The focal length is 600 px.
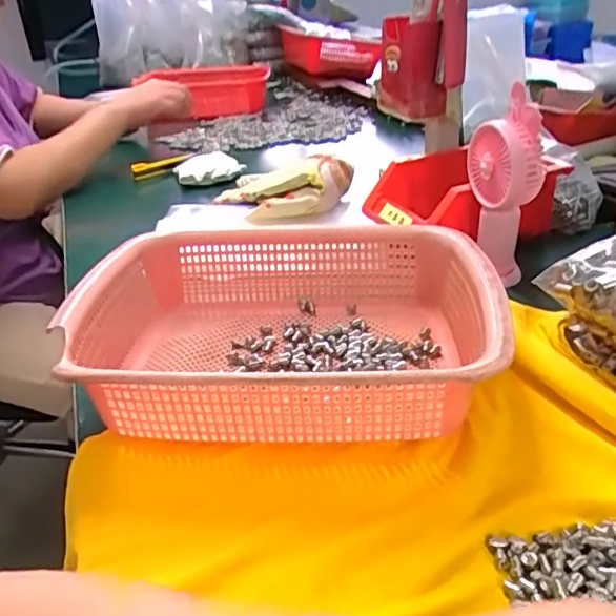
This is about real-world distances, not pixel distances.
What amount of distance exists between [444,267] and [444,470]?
0.186m

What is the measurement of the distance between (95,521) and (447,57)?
0.529m

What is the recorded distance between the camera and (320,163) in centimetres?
69.1

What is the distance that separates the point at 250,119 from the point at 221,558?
102.8 centimetres

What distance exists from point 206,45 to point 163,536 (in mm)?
1427

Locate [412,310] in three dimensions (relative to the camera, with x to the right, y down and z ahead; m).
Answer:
(0.089, 0.002, 0.516)

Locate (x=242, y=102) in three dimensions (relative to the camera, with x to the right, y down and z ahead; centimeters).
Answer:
(-15.5, -48.4, 142.1)

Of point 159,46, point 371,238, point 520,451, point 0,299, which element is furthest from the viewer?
point 159,46

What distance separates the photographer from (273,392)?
0.356 meters

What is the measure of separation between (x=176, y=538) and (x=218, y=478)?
44mm

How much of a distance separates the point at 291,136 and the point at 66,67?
132.6 cm

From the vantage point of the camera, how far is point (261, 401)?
0.360 metres

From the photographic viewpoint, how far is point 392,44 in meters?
0.665

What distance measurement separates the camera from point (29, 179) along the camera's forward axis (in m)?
0.866

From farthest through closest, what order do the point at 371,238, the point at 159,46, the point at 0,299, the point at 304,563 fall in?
the point at 159,46
the point at 0,299
the point at 371,238
the point at 304,563

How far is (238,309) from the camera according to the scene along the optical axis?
540mm

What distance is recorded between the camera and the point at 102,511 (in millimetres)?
356

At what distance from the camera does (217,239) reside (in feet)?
1.726

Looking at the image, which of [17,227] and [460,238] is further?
[17,227]

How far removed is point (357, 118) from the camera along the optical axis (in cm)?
123.6

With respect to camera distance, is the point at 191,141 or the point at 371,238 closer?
the point at 371,238

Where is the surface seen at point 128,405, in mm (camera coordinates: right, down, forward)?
(-111, 60, 374)

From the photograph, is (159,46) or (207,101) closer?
(207,101)
